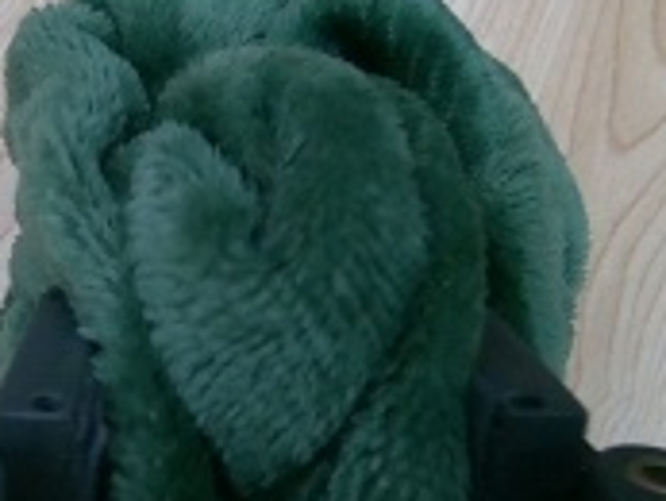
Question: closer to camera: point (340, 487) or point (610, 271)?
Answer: point (340, 487)

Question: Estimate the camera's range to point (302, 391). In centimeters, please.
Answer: 7.8

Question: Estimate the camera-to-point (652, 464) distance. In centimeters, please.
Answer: 7.8

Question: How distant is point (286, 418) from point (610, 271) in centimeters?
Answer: 14.2

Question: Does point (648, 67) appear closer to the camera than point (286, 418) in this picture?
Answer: no

